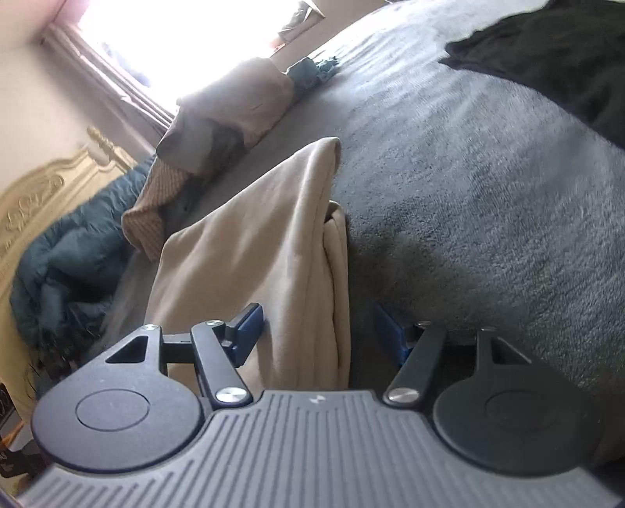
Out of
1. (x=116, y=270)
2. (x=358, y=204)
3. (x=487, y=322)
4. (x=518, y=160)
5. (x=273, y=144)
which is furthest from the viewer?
(x=116, y=270)

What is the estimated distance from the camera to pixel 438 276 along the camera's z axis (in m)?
0.135

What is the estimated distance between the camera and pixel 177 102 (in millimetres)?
579

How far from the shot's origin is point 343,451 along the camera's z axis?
0.042 metres

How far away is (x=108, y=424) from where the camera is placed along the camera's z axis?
4.0 cm

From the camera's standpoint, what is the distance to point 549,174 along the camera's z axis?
0.382ft

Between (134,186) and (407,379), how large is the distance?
136.3cm

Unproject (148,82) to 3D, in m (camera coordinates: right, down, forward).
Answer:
(-1.476, -1.409, 1.933)

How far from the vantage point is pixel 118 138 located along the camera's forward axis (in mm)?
1806

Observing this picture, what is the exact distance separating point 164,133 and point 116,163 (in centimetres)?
46.6

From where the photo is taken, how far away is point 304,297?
125 mm

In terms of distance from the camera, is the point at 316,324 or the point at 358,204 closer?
the point at 316,324

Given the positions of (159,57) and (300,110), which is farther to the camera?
(159,57)

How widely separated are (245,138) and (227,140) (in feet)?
0.173

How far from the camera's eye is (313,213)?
0.146 metres

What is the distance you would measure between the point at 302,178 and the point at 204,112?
541 millimetres

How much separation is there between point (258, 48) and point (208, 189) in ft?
7.540

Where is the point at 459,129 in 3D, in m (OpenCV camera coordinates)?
(0.104, -0.085, 0.185)

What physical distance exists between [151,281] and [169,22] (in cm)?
257.3

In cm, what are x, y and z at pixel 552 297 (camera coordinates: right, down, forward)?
(9.5, 2.2, 9.0)

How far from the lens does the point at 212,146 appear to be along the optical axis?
0.593 metres

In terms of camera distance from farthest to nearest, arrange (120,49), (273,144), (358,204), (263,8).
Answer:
(263,8), (120,49), (273,144), (358,204)

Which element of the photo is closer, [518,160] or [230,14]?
[518,160]
